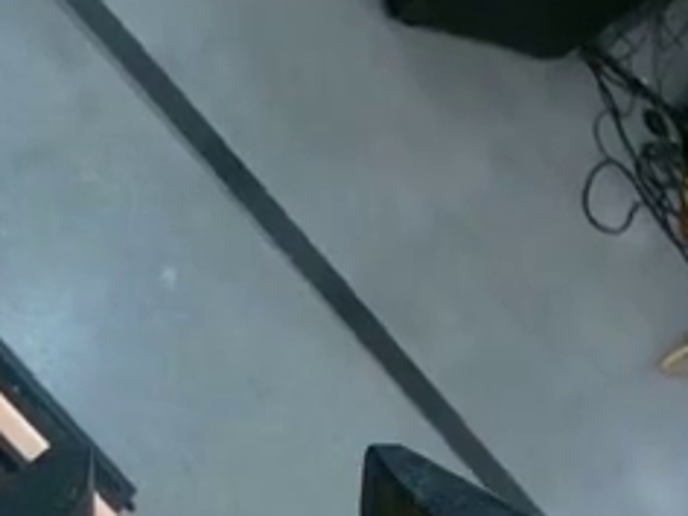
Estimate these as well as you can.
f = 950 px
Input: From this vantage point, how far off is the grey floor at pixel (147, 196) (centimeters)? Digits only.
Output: 166.7
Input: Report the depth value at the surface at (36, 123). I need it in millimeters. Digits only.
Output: 1579
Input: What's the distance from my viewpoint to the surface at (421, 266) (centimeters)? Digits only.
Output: 204.7
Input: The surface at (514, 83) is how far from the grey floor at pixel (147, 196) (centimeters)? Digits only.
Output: 120.1
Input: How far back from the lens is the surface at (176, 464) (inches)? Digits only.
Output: 58.4
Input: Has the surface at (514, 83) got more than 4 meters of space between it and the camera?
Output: no
